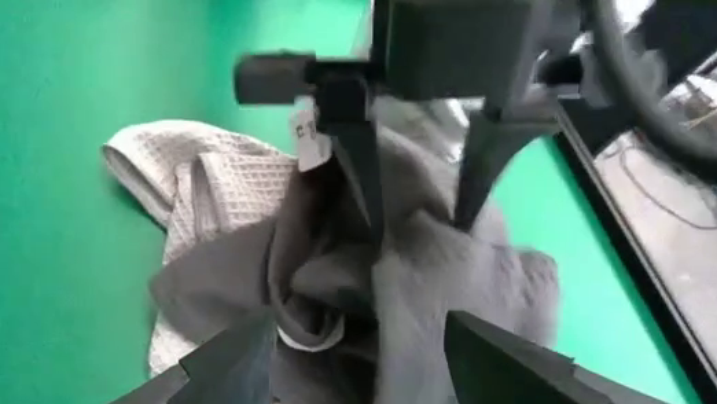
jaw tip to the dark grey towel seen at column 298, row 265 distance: 179 millimeters.
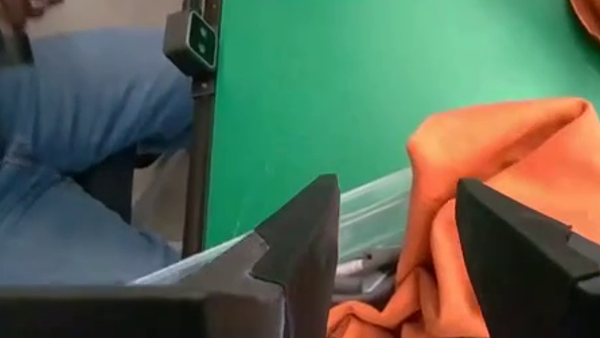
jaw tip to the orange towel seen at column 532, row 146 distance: 83 millimeters.
